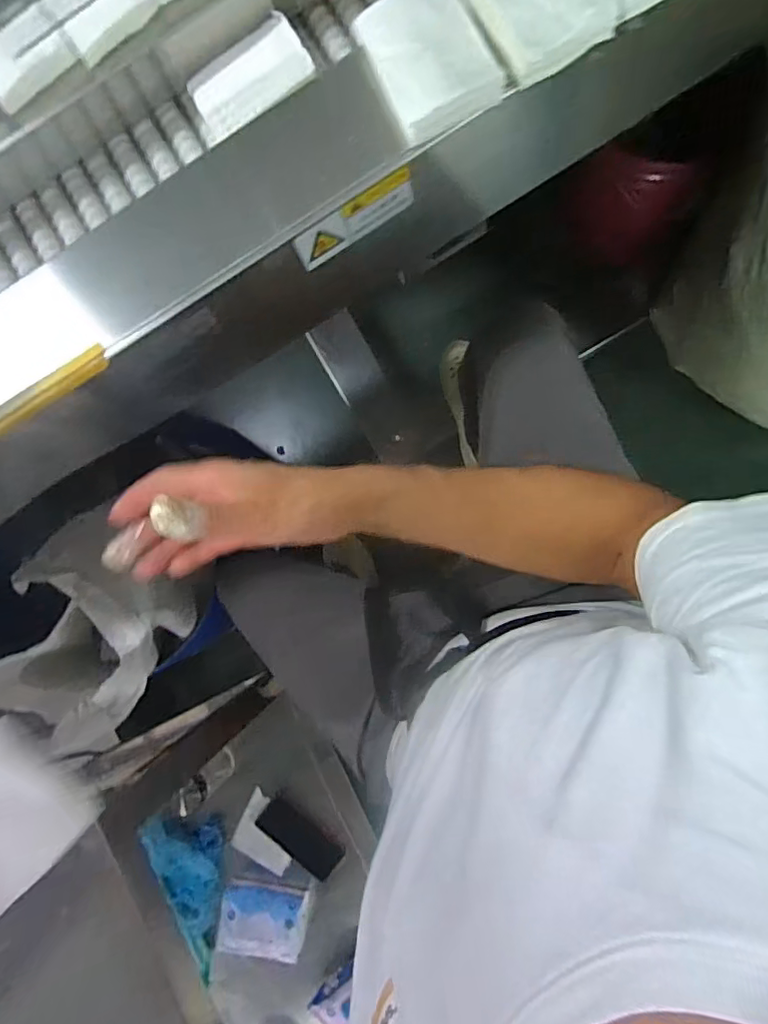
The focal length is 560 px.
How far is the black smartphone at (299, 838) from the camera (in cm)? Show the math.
Opposite edges: (265, 805), (335, 868)
Physical size parallel to the image plane ≈ 16.6 cm
Size in pixels = √((335 - 265)² + (868 - 805)²) = 94 px
Distance = focal length × physical size / size in pixels = 560 × 16.6 / 94 = 98.9 cm
